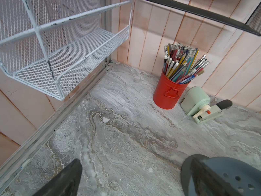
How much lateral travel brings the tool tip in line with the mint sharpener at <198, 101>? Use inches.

7.6 in to the right

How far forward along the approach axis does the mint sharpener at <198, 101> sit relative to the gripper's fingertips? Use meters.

0.240 m

